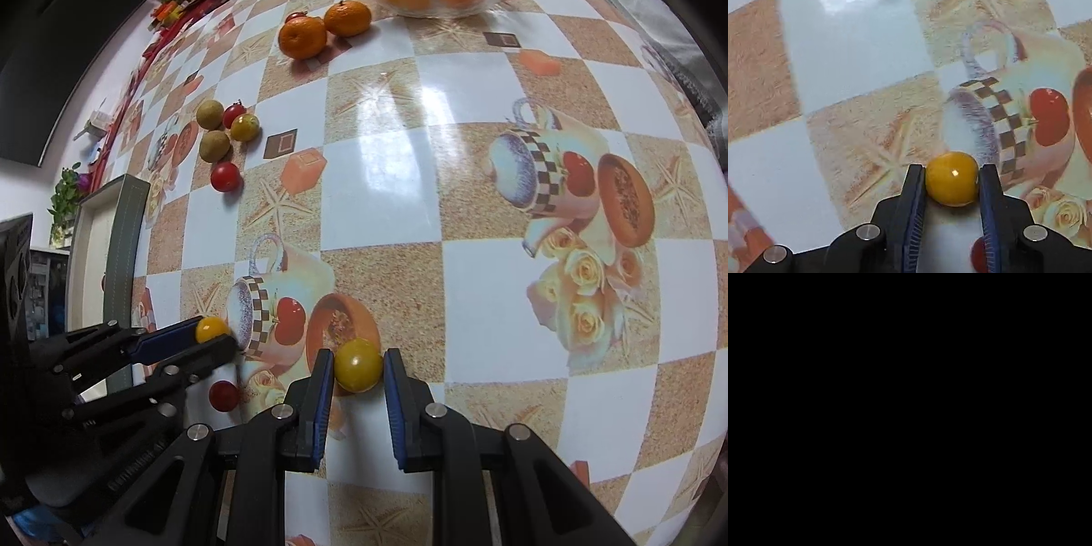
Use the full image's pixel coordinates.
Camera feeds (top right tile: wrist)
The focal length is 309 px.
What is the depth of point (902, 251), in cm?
7.4
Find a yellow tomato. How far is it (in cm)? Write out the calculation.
Location: (951, 178)
Edge pixels: (951, 207), (952, 151)
Span in the image = sqrt((952 - 951)^2 + (207 - 151)^2) = 56 px
Physical span ≈ 2.2 cm
Depth = focal length * physical span / span in the image = 309 * 2.2 / 56 = 12.1 cm
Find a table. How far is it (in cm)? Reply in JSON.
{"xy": [861, 32], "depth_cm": 13.1}
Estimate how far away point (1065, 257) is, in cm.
6.5
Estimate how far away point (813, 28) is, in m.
0.129
